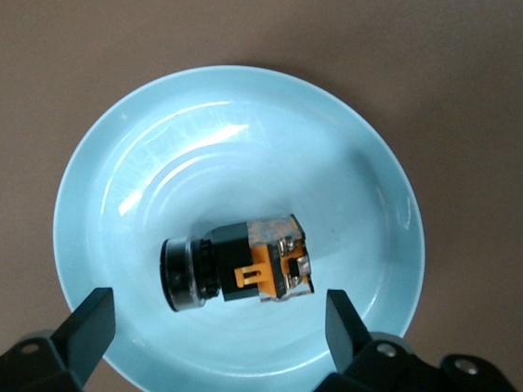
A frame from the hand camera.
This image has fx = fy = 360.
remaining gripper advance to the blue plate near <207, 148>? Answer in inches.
1.0 in or so.
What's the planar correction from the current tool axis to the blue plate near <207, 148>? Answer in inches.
Move the gripper 0.3 in to the left and 2.9 in up.
